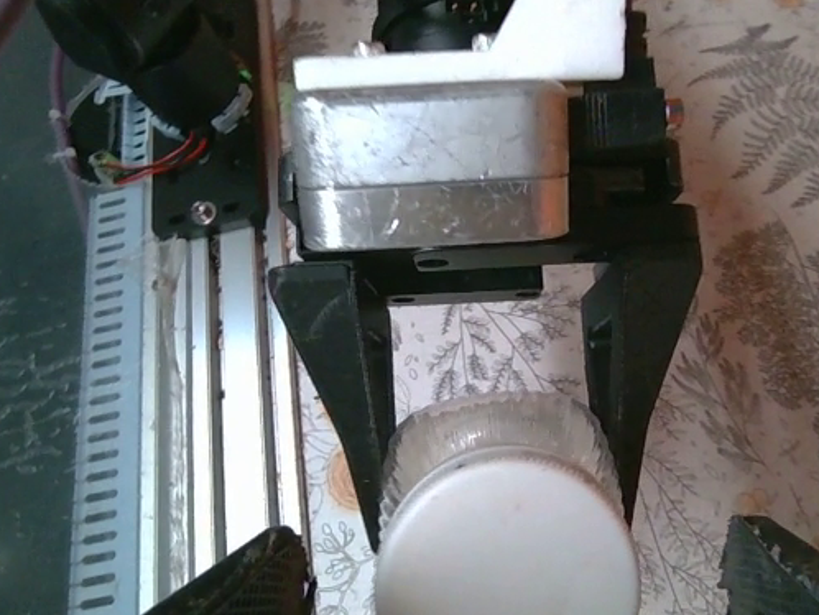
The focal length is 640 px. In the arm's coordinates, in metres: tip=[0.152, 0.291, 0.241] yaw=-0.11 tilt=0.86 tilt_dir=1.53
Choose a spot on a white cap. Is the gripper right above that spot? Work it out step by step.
White cap: pixel (507, 591)
Going straight down, the gripper lands at: (517, 552)
Gap right in the image ≈ 0.000 m
Gap up in the image ≈ -0.006 m
Image right, in the arm's axes = (cos(yaw), sin(yaw)) = (cos(-0.11), sin(-0.11)) = (0.994, -0.110)
Image up, in the arm's axes = (-sin(yaw), cos(yaw)) = (0.110, 0.994)
Move = gap right × image right + gap up × image up = 0.000 × (0.994, -0.110) + (-0.006) × (0.110, 0.994) = (-0.001, -0.006) m
New position = tip + move = (0.152, 0.291) + (-0.001, -0.006) = (0.151, 0.285) m
Length of the move = √((-0.001)² + (-0.006)²) = 0.006 m
Lined up (within 0.02 m)? 0.006 < 0.02, so yes
